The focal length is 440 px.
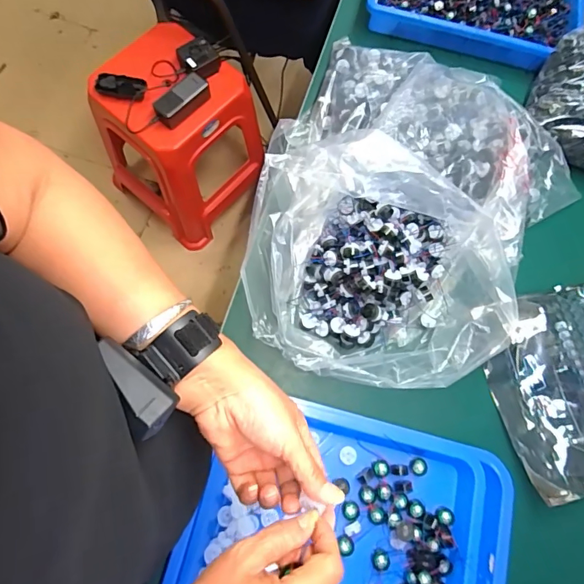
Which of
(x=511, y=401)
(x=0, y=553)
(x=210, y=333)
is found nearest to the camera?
(x=0, y=553)

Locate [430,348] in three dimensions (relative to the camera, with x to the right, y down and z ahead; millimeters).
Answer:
(183, 71, 584)

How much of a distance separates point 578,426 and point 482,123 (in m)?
0.440

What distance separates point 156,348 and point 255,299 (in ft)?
0.901

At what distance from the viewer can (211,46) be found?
0.978 meters

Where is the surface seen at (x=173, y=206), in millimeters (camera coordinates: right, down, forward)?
(-345, -256, 1250)

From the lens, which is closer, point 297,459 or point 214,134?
point 297,459

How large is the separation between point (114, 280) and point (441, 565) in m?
0.513

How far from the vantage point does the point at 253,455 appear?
368mm

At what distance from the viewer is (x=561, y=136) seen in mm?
661

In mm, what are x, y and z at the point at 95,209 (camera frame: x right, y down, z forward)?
(-143, -62, 312)

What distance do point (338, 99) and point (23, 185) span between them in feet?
1.658

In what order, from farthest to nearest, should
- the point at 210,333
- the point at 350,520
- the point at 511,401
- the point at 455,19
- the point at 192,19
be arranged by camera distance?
the point at 192,19 > the point at 455,19 > the point at 511,401 > the point at 350,520 > the point at 210,333

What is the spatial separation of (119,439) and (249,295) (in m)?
0.326

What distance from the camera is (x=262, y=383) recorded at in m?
0.340

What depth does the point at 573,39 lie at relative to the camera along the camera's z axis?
66.5 centimetres

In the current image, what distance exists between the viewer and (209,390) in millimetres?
328

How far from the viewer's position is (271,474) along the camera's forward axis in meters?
0.376

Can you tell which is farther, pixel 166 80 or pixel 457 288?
pixel 166 80

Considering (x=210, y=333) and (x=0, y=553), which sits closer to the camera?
(x=0, y=553)

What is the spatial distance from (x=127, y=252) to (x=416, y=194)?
0.327 m

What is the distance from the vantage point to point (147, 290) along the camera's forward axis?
1.043ft

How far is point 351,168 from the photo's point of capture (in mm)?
501
